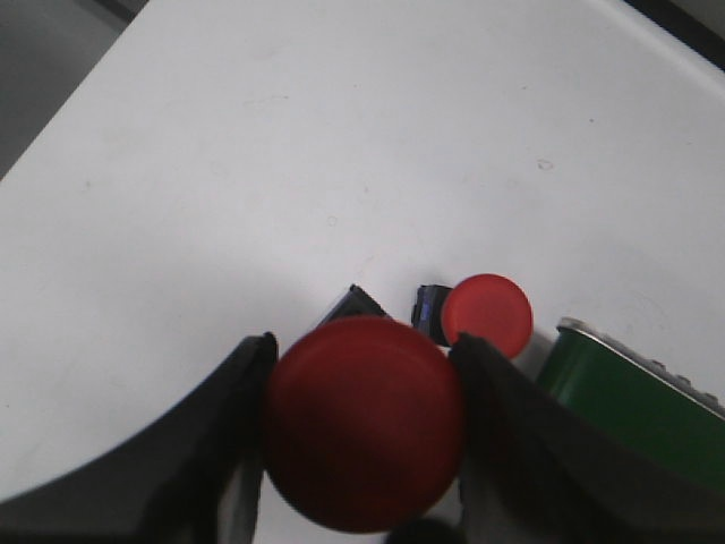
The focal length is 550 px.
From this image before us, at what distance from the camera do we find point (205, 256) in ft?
0.941

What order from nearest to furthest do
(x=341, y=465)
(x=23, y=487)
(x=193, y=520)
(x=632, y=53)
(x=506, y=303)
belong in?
(x=193, y=520) → (x=341, y=465) → (x=506, y=303) → (x=23, y=487) → (x=632, y=53)

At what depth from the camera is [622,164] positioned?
32.5 centimetres

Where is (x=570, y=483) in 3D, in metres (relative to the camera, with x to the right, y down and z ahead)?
(0.025, 0.029, 0.069)

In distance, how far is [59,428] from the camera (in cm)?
26.8

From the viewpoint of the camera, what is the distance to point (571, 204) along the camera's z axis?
317mm

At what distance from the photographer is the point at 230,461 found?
3.50 inches

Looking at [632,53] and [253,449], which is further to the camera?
[632,53]

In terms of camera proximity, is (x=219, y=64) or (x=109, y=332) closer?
(x=109, y=332)

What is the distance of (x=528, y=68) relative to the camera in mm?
324

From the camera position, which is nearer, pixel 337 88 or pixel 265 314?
pixel 265 314

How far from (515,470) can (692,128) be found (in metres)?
0.321

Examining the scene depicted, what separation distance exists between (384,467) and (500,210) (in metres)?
0.230

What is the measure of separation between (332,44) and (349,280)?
0.432 feet

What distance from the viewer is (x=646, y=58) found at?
335 mm

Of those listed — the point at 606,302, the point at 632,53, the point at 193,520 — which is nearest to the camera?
the point at 193,520

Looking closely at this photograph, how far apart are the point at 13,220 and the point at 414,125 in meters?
0.212

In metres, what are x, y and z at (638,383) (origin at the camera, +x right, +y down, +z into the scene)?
(0.115, 0.057, 0.233)

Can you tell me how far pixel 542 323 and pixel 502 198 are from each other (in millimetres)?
72

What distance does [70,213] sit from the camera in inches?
11.05

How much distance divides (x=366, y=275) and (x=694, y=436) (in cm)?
16.3

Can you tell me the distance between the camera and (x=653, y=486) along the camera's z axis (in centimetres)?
6.8

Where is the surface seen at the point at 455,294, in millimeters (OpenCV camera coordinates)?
(38, 19, 226)
